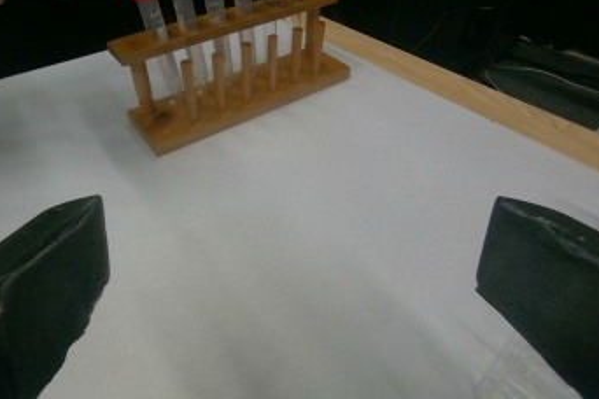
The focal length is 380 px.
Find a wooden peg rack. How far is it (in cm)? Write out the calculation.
Position in the image: (176, 121)
Edge pixels: (139, 97), (321, 45)
Size in the image = √((321 − 139)² + (97 − 45)²) = 189 px
Actual size ≈ 19.6 cm
Distance from the camera = focal length × actual size ÷ size in the image = 380 × 19.6 ÷ 189 = 39.4 cm
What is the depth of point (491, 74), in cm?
165.0
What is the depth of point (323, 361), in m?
0.215
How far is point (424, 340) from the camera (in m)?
0.222
